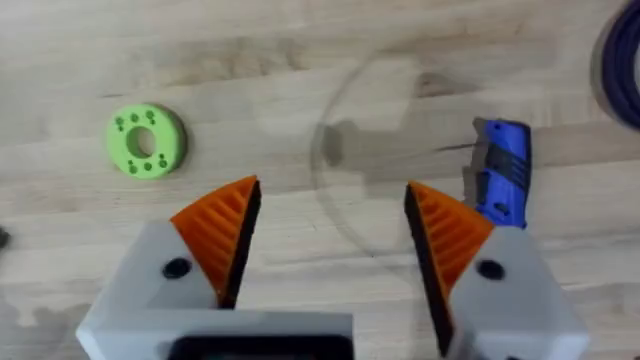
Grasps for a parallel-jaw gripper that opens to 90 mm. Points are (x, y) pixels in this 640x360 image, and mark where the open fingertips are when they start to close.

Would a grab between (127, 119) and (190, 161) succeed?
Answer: No

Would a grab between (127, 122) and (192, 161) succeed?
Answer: No

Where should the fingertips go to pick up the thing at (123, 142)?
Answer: [[141, 103], [157, 179]]

